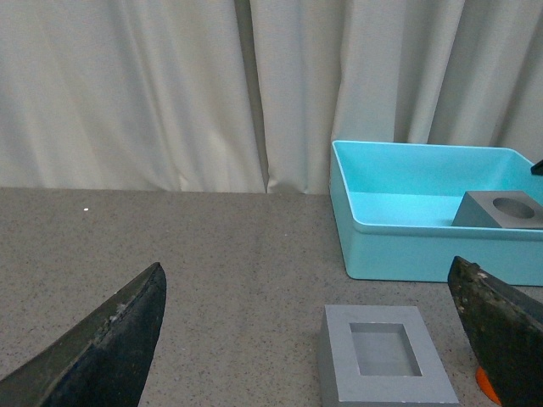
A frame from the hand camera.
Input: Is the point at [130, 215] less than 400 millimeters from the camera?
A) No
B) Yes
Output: A) No
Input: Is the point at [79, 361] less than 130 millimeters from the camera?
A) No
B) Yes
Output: B) Yes
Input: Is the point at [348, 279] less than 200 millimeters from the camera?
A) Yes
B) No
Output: B) No
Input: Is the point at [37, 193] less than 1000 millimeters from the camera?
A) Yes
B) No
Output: A) Yes
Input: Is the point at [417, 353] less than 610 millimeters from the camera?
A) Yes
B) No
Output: A) Yes
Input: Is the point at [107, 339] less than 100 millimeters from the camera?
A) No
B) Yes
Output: B) Yes
